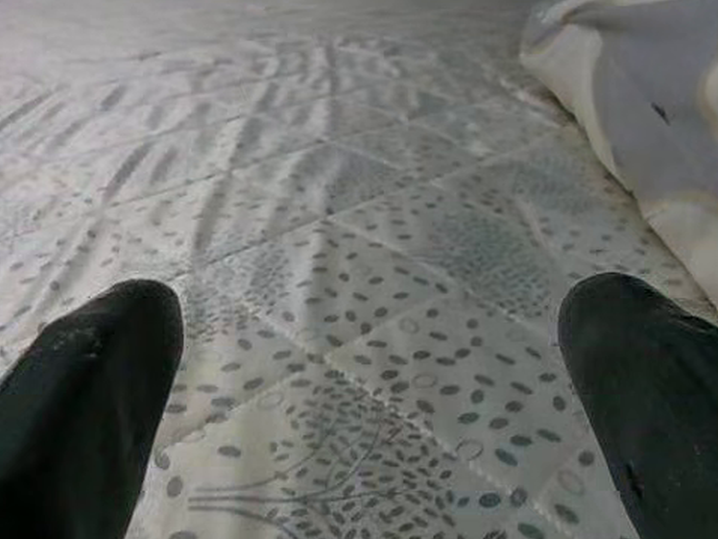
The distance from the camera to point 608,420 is 8.8 cm.
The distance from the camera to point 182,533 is 19.8 cm.
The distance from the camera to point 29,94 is 60.9 cm.
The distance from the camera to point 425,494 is 21.7 cm.
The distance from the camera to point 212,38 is 84.7 cm.
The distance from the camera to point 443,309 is 31.6 cm.
